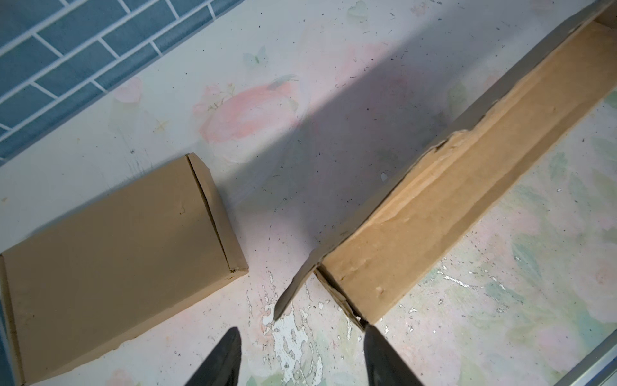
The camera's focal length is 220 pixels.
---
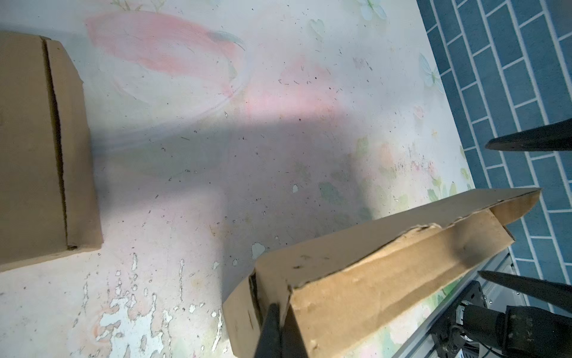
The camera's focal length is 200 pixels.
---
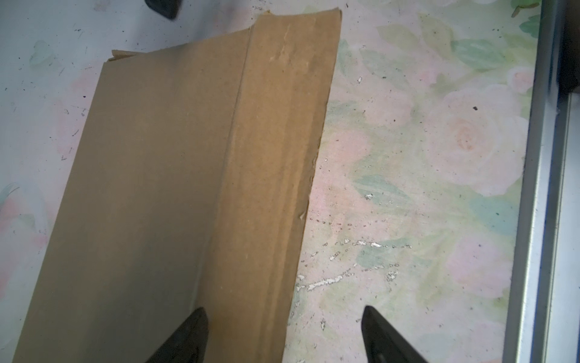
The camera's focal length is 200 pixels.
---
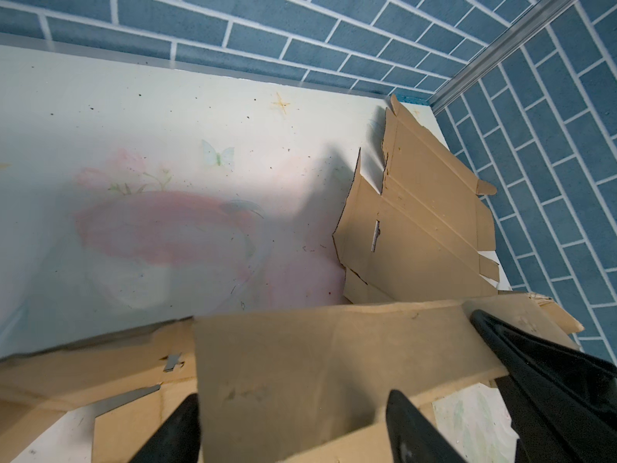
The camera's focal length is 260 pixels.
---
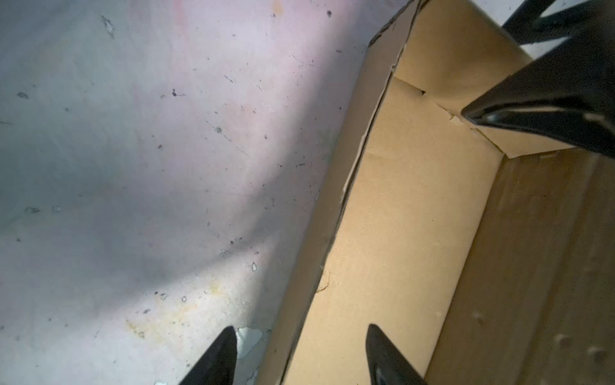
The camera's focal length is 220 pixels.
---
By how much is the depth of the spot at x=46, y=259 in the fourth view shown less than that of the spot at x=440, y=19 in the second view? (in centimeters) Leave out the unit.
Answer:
37.7
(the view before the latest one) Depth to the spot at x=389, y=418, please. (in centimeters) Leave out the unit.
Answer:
8.4
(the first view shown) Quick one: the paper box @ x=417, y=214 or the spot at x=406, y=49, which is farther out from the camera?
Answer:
spot at x=406, y=49
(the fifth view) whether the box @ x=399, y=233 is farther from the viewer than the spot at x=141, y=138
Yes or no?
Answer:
Yes
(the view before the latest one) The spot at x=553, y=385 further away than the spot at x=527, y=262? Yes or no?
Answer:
No
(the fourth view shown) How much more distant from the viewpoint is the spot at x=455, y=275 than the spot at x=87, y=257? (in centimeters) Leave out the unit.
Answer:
29.1
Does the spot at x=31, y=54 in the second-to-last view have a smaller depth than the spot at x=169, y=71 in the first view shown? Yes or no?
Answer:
Yes
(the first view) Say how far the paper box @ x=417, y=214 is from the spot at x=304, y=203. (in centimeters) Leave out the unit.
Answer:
18.9
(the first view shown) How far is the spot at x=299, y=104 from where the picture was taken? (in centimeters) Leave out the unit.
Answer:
35.4
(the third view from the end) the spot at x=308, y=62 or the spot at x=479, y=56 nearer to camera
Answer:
spot at x=308, y=62
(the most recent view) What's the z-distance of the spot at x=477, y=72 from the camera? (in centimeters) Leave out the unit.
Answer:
12.7
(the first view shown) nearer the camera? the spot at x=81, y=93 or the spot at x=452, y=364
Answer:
spot at x=452, y=364
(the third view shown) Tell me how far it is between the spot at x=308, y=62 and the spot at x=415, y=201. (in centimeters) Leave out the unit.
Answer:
14.8
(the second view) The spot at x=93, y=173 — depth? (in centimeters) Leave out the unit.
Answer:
20.7
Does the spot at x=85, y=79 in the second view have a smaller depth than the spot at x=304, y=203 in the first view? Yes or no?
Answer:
Yes
